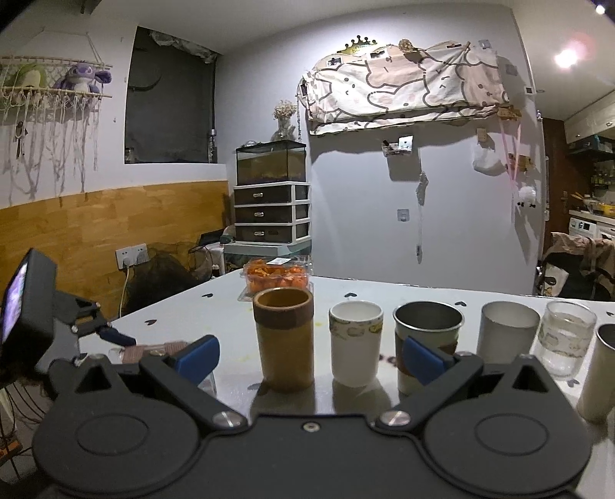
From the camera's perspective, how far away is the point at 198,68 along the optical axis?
1.374 meters

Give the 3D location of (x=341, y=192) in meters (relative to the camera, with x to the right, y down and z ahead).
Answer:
(0.133, -0.360, 1.360)

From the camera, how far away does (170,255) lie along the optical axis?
107.2 cm

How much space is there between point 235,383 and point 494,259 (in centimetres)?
119.0

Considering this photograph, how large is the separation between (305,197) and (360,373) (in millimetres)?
1147

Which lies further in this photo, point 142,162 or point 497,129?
point 142,162

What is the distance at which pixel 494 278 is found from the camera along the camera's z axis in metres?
1.112

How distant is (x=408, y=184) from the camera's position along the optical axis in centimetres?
120.3

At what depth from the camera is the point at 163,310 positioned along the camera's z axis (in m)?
0.599

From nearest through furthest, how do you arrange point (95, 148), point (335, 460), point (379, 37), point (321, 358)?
point (335, 460), point (321, 358), point (95, 148), point (379, 37)

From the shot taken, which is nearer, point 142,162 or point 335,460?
point 335,460

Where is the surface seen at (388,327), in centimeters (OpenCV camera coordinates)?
(13.7, 11.4, 50.4)

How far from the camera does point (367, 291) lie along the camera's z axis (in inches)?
27.19

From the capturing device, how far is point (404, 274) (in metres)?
1.311

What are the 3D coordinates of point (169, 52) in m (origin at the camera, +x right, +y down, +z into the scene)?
(-0.833, -1.234, 1.146)

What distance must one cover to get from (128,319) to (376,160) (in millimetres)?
1166

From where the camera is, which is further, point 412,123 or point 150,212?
point 150,212

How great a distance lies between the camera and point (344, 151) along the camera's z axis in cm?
129.6

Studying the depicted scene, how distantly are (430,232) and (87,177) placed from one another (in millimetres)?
1518

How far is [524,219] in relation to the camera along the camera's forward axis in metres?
0.989

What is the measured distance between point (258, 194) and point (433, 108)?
894 mm

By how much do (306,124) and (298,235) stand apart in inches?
22.84

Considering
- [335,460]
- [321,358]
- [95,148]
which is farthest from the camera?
[95,148]
